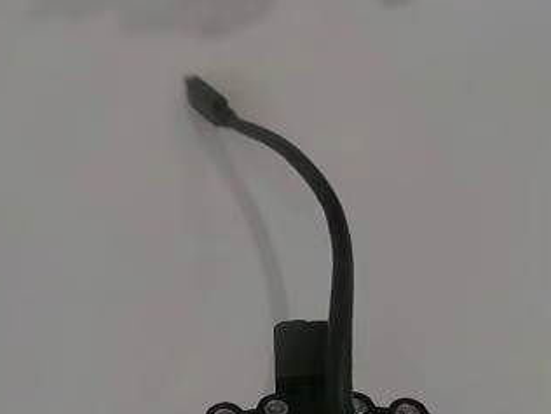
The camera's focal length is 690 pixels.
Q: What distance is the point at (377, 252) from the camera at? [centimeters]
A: about 24.8 centimeters
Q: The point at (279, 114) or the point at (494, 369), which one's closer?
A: the point at (494, 369)
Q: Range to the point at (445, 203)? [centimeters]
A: about 25.4 centimeters
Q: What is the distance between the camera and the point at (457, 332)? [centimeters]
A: about 22.8 centimeters
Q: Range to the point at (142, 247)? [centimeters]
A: about 26.5 centimeters
